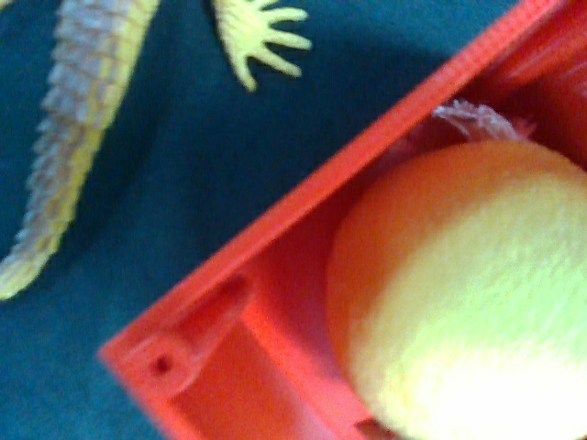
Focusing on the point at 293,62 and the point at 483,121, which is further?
the point at 293,62

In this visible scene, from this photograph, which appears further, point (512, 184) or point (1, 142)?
point (1, 142)

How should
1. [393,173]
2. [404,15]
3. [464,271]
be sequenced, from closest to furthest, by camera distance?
[464,271] < [393,173] < [404,15]

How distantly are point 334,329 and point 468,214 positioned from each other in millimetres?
40

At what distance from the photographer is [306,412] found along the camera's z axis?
0.485ft

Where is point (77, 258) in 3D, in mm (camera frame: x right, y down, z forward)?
(-62, 11, 161)

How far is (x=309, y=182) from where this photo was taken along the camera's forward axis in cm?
7.9

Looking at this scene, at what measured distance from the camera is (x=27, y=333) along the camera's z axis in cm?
16.2

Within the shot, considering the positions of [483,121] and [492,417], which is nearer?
[492,417]

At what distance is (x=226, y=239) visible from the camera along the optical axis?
160 millimetres

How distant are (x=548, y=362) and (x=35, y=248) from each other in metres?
0.130

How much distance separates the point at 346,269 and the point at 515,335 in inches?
1.42

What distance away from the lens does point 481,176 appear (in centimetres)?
10.3

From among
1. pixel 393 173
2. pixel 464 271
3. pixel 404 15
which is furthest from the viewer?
pixel 404 15

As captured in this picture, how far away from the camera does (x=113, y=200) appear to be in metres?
0.160

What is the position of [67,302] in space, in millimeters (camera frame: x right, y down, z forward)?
(-65, 23, 161)

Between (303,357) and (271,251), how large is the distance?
31 mm

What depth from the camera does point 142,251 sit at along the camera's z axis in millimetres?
160

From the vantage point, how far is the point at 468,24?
0.514 ft

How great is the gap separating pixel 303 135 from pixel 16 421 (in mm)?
117

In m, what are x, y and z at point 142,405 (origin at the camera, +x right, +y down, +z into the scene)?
(-0.044, 0.053, 0.161)

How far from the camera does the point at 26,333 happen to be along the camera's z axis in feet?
0.531

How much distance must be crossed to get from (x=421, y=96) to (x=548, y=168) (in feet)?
0.133
